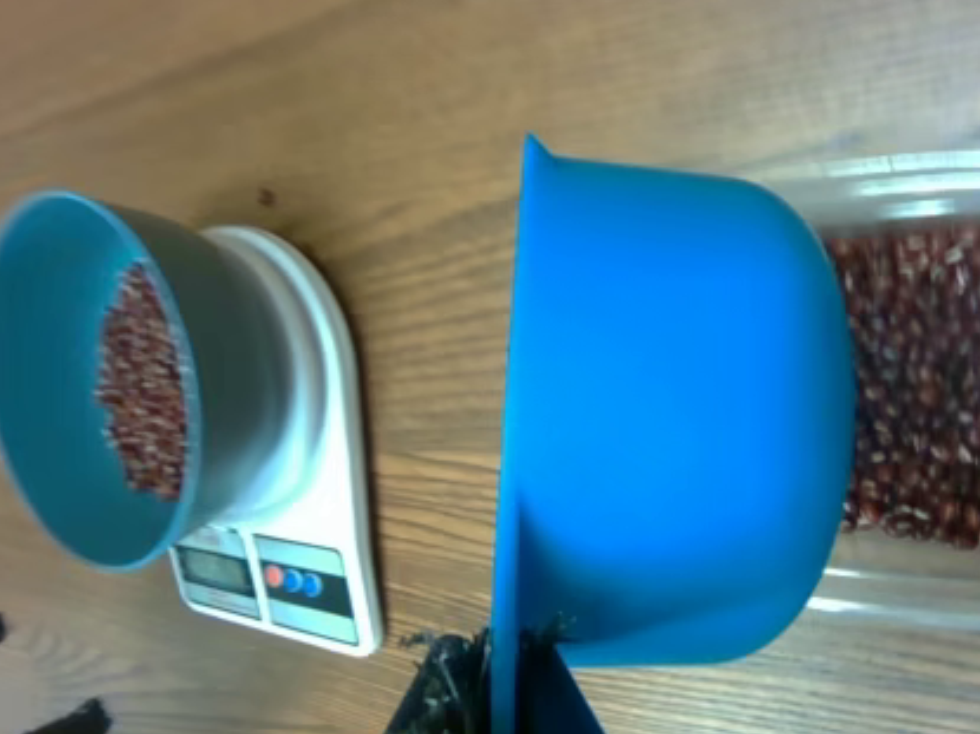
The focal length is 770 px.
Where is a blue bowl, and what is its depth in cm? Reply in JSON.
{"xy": [72, 241], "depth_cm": 36.4}
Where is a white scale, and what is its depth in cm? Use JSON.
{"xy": [275, 565], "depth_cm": 40.9}
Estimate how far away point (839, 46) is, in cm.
25.3
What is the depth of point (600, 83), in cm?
29.7
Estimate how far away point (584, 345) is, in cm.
9.6
